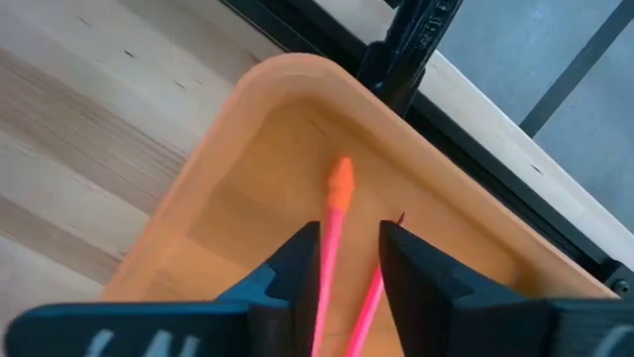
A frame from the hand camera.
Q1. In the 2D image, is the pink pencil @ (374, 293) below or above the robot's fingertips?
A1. below

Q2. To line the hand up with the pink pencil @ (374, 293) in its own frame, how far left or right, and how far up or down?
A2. right 1.6 cm / down 5.8 cm

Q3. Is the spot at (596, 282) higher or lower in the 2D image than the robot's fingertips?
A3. lower

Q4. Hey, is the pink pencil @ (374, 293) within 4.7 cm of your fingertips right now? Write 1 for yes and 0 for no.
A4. 0

